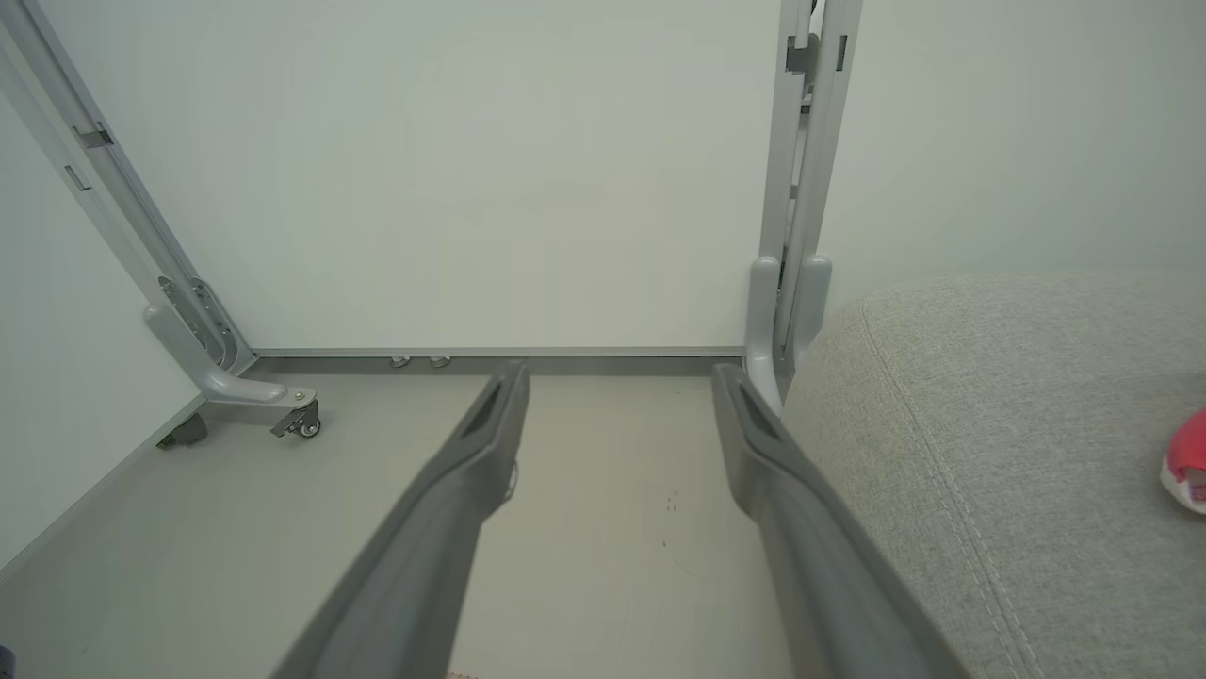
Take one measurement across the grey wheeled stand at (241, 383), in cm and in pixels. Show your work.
True size ≈ 29.7 cm
Endpoints: (152, 330), (319, 429)
Size in pixels = √((319 − 152)² + (429 − 330)²) = 194 px
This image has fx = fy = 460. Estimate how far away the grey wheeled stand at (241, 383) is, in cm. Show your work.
Distance from the camera = focal length × true size / size in pixels = 460 × 29.7 / 194 = 70.4 cm
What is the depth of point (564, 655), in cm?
48.3
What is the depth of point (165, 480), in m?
0.753
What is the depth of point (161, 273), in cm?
74.3
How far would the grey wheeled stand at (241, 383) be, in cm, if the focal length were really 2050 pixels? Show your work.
Distance from the camera = focal length × true size / size in pixels = 2050 × 29.7 / 194 = 313.8 cm
